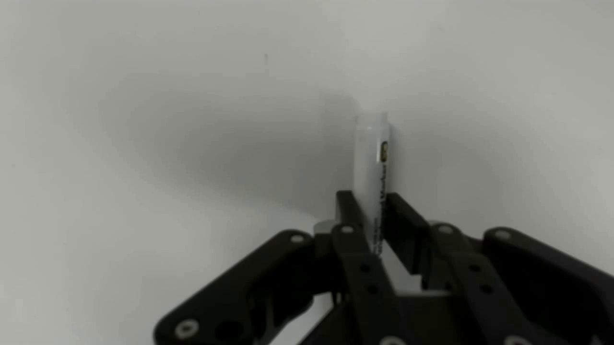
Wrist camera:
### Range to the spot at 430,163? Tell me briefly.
That's 17.2 cm.

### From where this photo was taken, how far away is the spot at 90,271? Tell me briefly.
Looks like 20.3 cm.

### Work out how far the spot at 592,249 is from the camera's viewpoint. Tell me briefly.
Maybe 17.6 cm.

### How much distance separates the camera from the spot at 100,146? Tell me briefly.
18.4 cm, roughly.

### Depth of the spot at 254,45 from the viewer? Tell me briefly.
Depth: 16.6 cm.

